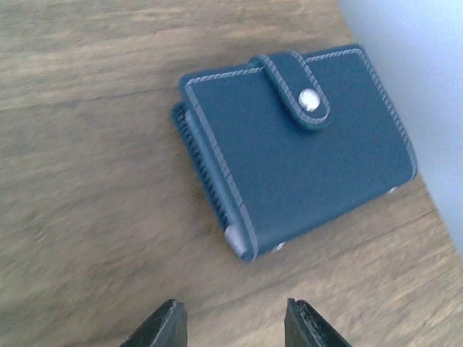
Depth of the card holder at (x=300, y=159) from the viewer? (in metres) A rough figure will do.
0.14
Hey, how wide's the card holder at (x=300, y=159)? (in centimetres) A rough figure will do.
8
